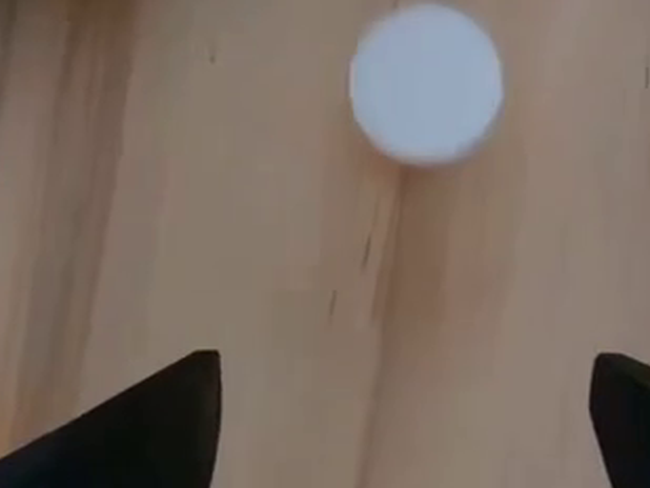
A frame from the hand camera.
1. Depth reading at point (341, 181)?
26.4 centimeters from the camera.
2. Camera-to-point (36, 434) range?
That's 26.8 centimeters.
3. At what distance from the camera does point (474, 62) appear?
It's roughly 19.6 centimeters from the lens.
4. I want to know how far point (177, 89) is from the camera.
26.6 centimeters or so.
